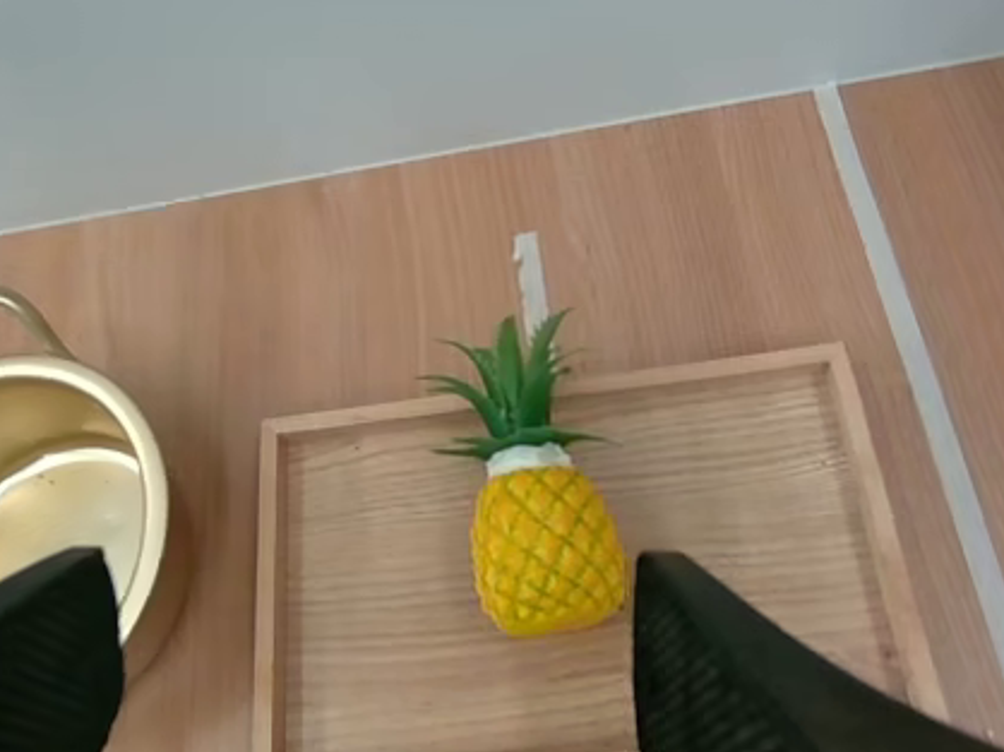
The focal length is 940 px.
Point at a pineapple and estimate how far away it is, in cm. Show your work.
Location: (551, 565)
Edges: (492, 349), (564, 631)
Apparent size = sqrt((564 - 492)**2 + (631 - 349)**2) = 291 px
Actual size ~ 11.4 cm
Distance = focal length * actual size / apparent size = 940 * 11.4 / 291 = 36.8 cm
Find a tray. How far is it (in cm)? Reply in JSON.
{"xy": [738, 464], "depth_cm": 39.5}
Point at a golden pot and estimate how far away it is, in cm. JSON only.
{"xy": [18, 460], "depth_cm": 45.0}
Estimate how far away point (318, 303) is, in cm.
47.5
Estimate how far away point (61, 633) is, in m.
0.100
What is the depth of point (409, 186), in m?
0.496
